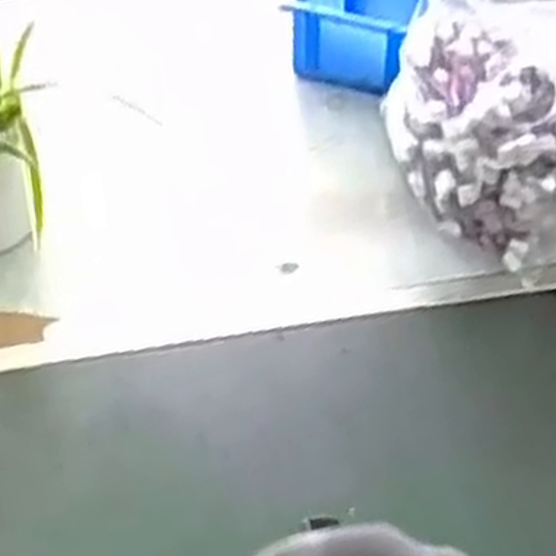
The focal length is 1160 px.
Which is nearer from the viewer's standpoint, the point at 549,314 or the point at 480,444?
the point at 480,444

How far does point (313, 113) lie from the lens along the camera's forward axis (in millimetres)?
982

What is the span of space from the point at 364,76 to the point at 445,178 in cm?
20.2

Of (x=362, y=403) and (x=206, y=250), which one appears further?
(x=206, y=250)

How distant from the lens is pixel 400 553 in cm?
31.7

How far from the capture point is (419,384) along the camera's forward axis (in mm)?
739

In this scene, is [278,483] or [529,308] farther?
[529,308]

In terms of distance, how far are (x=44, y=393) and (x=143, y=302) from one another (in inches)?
4.16

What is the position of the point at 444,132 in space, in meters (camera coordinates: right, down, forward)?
(0.115, -0.101, 0.806)

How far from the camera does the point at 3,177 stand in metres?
0.787

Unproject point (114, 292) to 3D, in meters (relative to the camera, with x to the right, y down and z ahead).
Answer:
(-0.112, 0.010, 0.797)

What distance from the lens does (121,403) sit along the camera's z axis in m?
0.706

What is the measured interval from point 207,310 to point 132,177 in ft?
0.425

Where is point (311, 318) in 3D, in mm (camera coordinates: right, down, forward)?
(23, 28, 802)

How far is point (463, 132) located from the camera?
0.791 meters

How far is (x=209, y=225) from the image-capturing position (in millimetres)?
858

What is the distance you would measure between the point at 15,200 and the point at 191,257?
0.130 m

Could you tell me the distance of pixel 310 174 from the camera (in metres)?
0.913

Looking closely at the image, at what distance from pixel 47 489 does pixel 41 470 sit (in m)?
0.014

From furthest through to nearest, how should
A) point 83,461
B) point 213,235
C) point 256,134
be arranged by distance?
point 256,134
point 213,235
point 83,461

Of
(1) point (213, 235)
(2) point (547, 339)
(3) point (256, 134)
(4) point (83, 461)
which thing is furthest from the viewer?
(3) point (256, 134)

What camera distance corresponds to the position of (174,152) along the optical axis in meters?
0.900

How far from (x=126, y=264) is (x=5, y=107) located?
0.137 m
